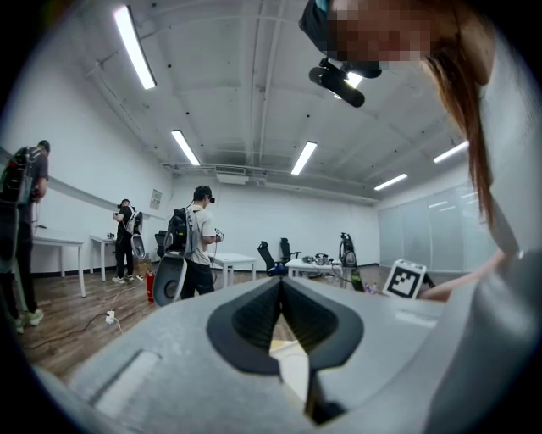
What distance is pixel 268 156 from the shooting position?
3.333 meters

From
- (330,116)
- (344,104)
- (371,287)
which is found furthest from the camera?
(330,116)

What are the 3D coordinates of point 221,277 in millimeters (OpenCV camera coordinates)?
(-1254, 1449, 2661)

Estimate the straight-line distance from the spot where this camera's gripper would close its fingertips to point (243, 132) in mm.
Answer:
3053

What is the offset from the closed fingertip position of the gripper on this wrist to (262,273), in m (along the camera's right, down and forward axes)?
(-0.374, 1.539, 3.192)

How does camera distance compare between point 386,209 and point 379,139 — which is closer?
point 379,139

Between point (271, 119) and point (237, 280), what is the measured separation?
3470 mm

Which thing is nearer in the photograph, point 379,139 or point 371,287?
point 371,287

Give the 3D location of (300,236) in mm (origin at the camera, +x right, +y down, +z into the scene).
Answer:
(730, 639, 3694)

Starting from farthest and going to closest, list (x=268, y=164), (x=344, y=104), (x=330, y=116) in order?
(x=268, y=164), (x=330, y=116), (x=344, y=104)

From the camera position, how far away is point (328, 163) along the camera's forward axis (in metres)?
3.571

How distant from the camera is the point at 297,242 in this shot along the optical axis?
365.2 cm

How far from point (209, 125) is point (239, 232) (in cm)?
269.8

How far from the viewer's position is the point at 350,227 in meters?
4.028

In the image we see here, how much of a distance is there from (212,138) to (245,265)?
3337 mm

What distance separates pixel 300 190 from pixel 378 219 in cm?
350.4

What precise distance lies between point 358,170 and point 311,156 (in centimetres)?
188.2

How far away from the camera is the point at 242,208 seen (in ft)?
11.705

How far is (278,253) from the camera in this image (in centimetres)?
351.7

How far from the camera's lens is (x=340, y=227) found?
3.957m

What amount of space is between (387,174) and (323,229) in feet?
10.211

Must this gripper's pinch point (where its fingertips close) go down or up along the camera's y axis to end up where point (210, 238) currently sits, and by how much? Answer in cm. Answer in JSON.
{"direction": "down", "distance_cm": 15.8}

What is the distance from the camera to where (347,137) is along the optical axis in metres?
2.512

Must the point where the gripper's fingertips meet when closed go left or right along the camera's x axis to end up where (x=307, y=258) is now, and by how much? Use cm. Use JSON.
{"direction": "right", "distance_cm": 42.0}

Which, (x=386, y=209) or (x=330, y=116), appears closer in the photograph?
(x=330, y=116)

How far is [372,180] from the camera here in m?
4.114

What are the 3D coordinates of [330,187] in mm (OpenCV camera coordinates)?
(1770, -886, 3859)
